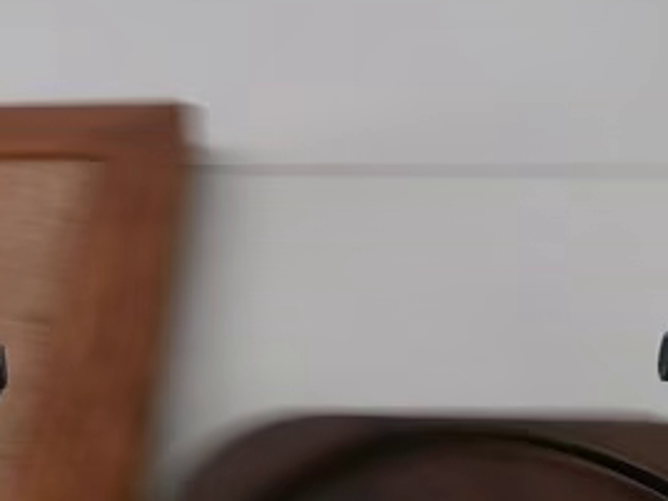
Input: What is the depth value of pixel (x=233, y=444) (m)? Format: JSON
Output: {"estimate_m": 0.146}
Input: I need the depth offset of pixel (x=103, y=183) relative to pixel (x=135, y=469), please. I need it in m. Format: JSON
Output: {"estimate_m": 0.052}
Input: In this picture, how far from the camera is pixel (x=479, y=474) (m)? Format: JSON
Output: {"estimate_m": 0.147}
